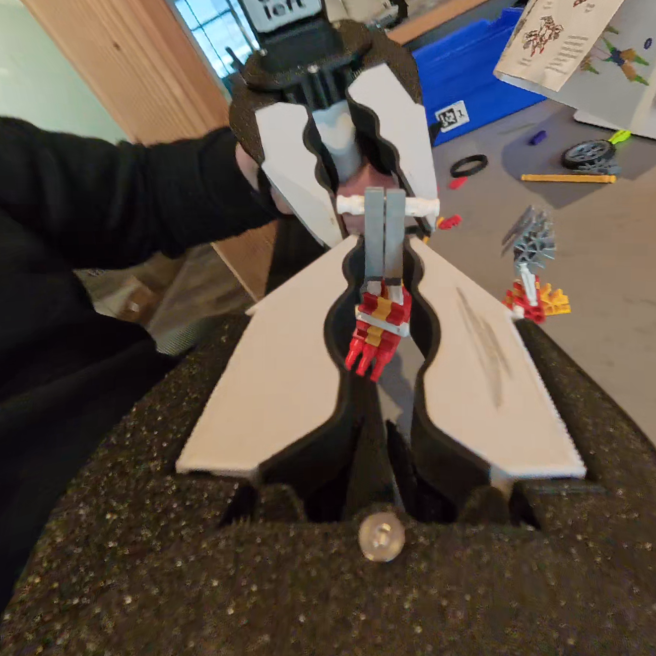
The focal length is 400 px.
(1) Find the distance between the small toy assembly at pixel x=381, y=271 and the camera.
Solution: Approx. 13.3 centimetres.
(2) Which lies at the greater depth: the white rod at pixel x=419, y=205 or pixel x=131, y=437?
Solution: The white rod at pixel x=419, y=205.
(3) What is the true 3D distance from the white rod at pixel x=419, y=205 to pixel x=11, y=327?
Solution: Approx. 26.7 centimetres.
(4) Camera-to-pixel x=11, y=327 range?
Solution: Approx. 27.4 centimetres.
